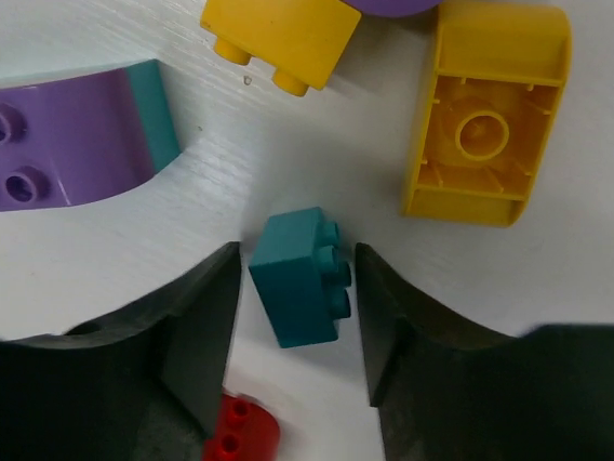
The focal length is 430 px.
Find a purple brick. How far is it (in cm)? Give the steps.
Location: (62, 142)
Endpoints: (38, 84), (58, 205)
Apparent size = √((58 - 38)² + (205 - 84)²) = 123 px
Real size ≈ 3.1 cm
Depth = focal length · real size / apparent size = 430 · 3.1 / 123 = 10.8 cm
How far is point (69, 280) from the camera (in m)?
0.169
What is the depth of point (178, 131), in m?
0.138
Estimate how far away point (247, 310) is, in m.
0.166
